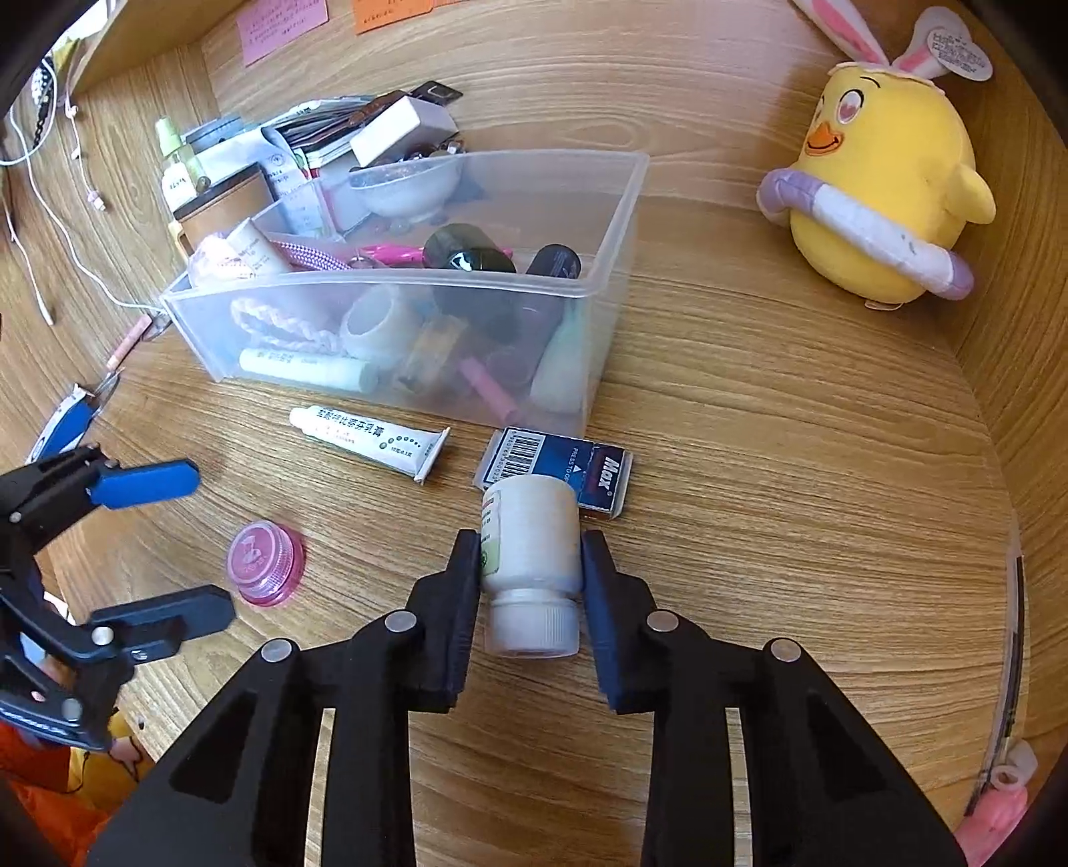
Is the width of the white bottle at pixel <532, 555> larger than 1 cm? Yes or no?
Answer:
yes
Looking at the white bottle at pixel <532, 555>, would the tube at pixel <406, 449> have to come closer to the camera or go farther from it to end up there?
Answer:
closer
